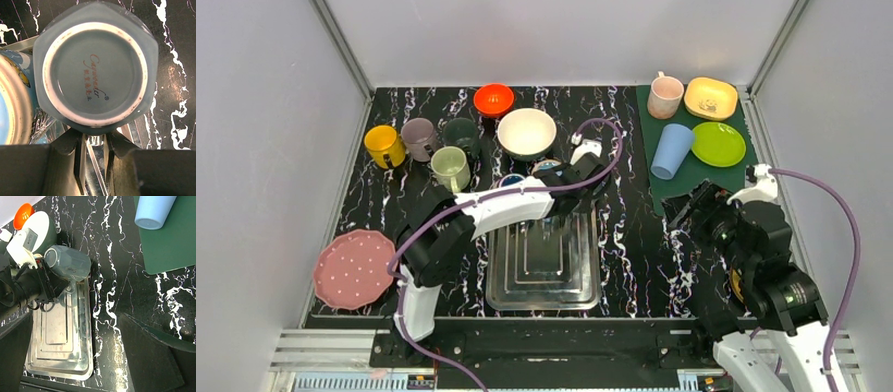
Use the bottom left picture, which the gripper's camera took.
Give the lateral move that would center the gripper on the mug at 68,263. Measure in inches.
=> 0.8 inches left
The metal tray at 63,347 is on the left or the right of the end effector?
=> left
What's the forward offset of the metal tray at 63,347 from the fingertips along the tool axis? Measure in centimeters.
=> around 10.1 centimeters
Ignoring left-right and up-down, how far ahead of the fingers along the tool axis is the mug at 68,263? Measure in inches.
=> around 8.6 inches
